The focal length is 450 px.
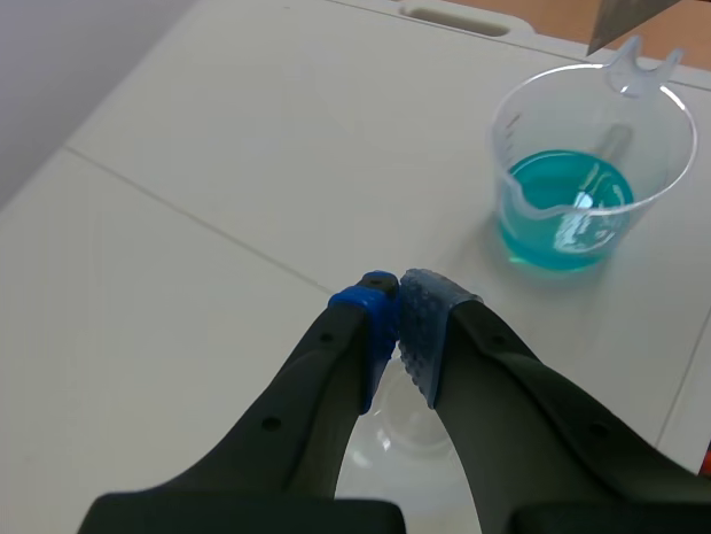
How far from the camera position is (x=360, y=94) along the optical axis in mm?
395

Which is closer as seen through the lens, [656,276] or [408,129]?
[656,276]

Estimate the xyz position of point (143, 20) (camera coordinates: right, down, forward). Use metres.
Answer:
(-0.248, -0.289, 0.529)

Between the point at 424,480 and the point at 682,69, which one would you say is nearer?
the point at 424,480

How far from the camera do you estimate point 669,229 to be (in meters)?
0.28

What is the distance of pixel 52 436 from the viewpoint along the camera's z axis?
0.31 m

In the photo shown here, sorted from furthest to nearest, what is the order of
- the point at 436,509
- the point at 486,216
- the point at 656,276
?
the point at 486,216, the point at 656,276, the point at 436,509

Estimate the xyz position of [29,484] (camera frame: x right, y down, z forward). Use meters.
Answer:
(-0.221, 0.147, 0.301)

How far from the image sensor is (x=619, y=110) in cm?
25.6

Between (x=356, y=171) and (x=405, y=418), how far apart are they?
19.2 cm

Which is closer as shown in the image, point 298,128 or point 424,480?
point 424,480

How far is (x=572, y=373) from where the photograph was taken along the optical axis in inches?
10.20

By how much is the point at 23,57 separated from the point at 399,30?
16.75 inches

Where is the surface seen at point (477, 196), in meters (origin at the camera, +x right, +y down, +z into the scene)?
(0.088, -0.051, 0.326)

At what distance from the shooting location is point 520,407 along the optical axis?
7.5 centimetres

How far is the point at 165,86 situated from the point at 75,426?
0.33m

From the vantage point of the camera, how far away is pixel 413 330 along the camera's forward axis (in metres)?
0.12

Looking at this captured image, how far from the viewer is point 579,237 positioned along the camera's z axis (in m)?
0.25

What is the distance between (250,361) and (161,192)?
0.18 metres

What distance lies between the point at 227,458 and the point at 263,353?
0.827ft

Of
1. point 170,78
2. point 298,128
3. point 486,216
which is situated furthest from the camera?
point 170,78

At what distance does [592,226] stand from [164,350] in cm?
29.0

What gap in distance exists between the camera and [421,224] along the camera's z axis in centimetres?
32.6
